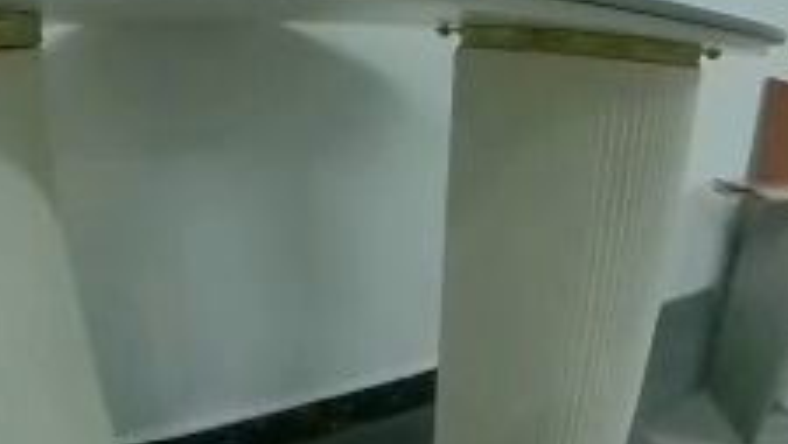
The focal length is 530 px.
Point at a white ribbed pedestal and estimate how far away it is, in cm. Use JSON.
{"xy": [565, 180], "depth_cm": 50.3}
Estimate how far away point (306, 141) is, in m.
0.77
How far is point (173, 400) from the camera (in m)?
0.77
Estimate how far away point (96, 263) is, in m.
0.65
